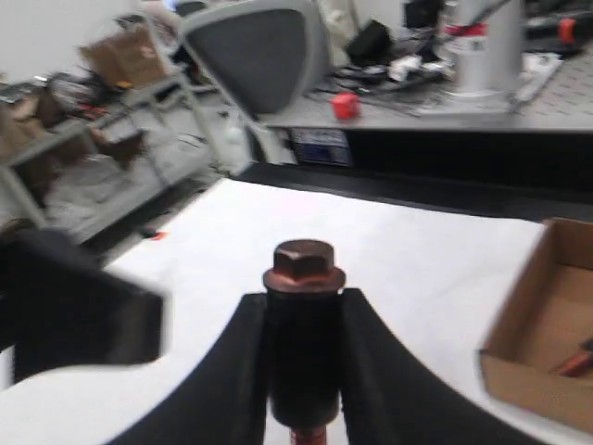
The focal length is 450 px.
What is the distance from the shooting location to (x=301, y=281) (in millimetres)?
105

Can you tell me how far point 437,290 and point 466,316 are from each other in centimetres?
3.1

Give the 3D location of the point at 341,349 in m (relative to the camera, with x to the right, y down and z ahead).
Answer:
(0.010, 0.035, 0.109)

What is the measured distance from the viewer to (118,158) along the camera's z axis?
2264mm

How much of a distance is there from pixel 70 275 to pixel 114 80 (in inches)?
92.33

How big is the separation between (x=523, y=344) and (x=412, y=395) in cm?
27.5

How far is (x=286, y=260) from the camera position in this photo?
0.106 m

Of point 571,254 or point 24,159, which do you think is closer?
point 571,254

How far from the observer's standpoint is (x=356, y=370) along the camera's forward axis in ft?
0.311

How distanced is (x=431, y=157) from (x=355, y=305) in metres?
0.454

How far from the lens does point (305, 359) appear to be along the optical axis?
0.105 meters

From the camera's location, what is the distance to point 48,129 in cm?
220.7

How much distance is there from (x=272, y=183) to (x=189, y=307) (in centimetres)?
19.2

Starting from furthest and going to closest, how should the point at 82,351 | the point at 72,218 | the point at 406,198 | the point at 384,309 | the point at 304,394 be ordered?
the point at 72,218 → the point at 406,198 → the point at 384,309 → the point at 82,351 → the point at 304,394

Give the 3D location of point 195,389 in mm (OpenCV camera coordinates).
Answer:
(-19, 33, 81)

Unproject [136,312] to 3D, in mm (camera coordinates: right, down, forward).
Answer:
(-65, 43, 181)

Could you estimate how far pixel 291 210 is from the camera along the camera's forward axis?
0.485 metres

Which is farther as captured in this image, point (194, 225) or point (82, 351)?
point (194, 225)

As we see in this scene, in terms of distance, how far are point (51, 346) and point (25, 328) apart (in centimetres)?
1.3

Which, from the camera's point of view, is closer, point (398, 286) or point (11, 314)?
point (11, 314)

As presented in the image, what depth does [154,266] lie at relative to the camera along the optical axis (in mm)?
472

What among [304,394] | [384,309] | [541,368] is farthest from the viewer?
[384,309]

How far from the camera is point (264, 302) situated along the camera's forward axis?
0.117 m
